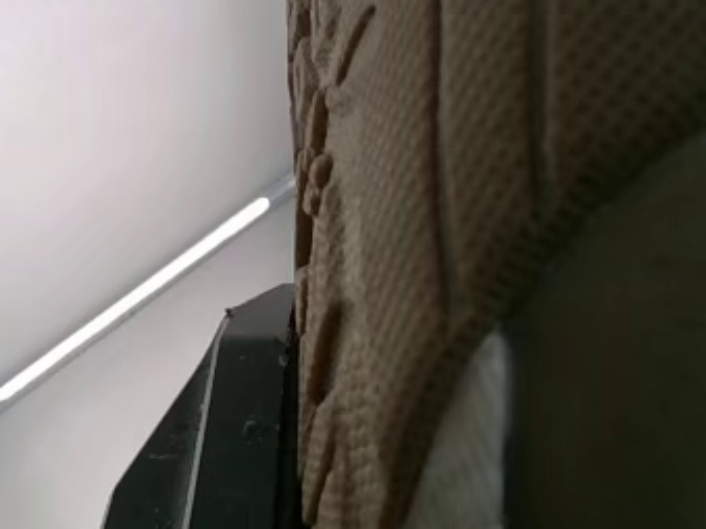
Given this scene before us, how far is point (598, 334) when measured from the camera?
0.197 ft

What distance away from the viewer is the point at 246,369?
7.2cm

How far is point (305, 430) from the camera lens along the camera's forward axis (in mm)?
63

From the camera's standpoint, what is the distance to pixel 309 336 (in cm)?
6.3

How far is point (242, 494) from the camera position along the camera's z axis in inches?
2.47

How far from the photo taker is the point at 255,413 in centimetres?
6.8

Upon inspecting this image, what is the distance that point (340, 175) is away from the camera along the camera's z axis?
0.07 metres
